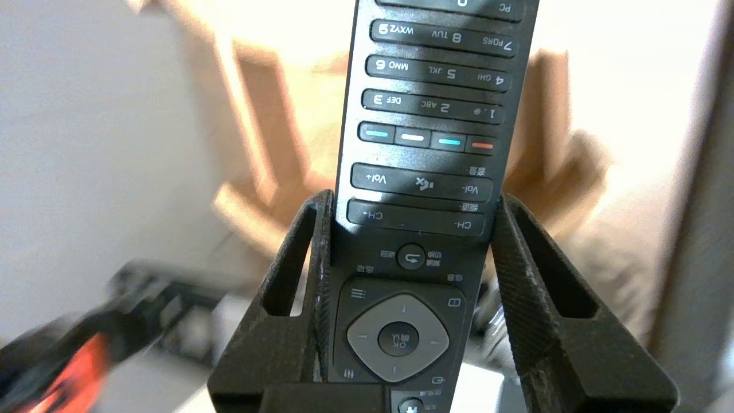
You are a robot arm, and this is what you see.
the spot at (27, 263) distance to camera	71.8 cm
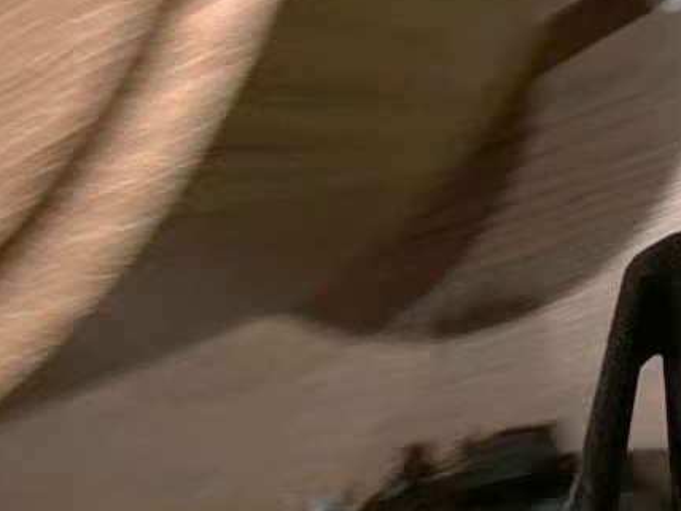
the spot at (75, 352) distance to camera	19.9 cm
